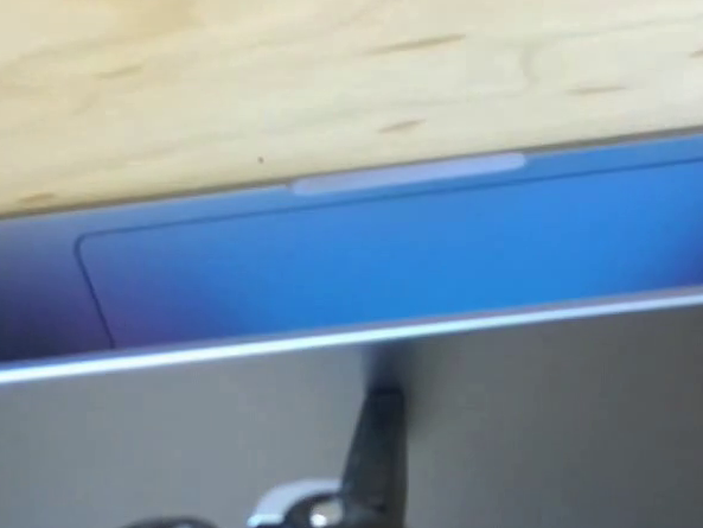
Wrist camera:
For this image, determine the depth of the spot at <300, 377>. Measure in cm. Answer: around 15.4 cm
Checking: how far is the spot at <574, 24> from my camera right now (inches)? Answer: around 7.3 in
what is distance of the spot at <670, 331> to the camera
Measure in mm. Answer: around 141 mm
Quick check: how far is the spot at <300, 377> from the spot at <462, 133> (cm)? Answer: around 7.5 cm
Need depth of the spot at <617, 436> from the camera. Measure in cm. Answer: around 15.4 cm
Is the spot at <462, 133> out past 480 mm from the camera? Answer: no
